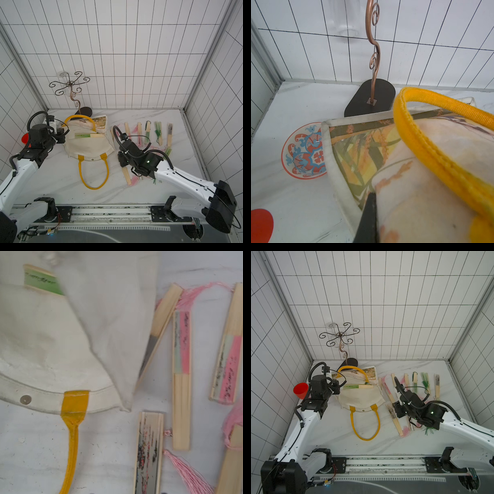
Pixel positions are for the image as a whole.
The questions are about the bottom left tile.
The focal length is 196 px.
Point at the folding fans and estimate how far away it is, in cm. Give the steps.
Pixel: (147, 460)
Opposite edges: (134, 489), (158, 491)
Size in the image = √((158 − 134)² + (491 − 489)²) = 24 px
Actual size ≈ 3.1 cm
Distance from the camera = focal length × actual size ÷ size in the image = 196 × 3.1 ÷ 24 = 25.3 cm
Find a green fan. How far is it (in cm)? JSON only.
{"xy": [41, 280], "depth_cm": 32.1}
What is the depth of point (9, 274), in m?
0.319
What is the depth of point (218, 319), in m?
0.327
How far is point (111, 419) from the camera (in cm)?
28.9
